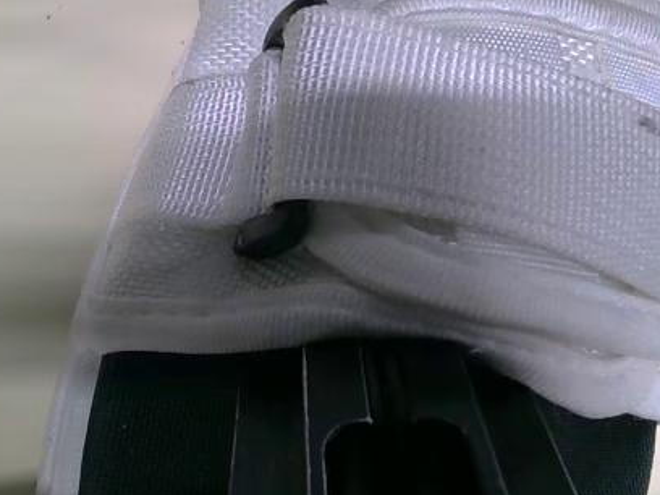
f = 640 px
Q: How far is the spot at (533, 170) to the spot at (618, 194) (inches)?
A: about 0.4 inches
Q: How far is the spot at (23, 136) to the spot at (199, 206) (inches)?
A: about 4.3 inches
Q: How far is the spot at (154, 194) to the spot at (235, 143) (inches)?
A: about 0.5 inches
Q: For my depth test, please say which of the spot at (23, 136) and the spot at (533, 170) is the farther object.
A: the spot at (23, 136)
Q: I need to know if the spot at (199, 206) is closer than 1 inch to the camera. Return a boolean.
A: false
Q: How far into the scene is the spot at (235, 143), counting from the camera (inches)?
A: about 2.9 inches
